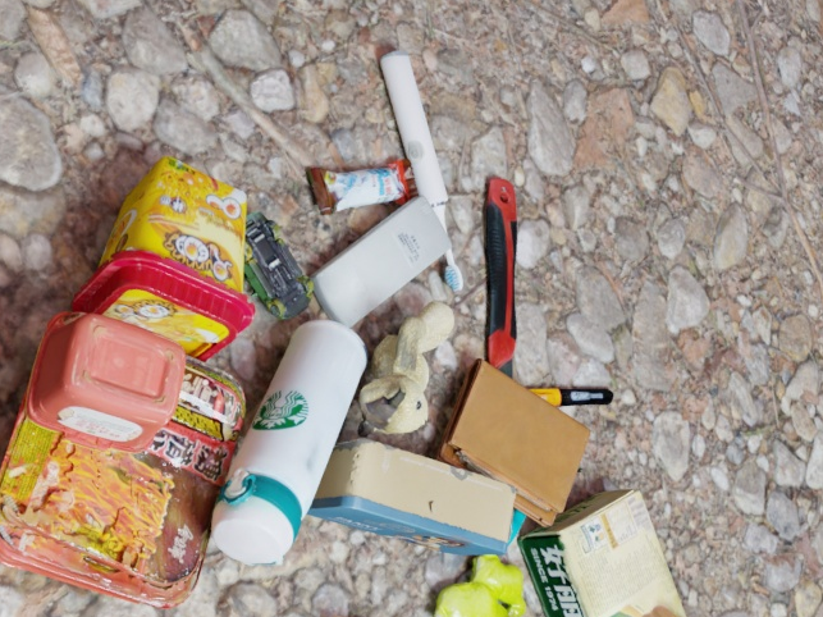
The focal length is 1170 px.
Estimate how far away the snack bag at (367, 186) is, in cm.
102.8
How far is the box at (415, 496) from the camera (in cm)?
97.3
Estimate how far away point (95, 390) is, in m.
0.736
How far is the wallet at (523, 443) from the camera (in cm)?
105.2
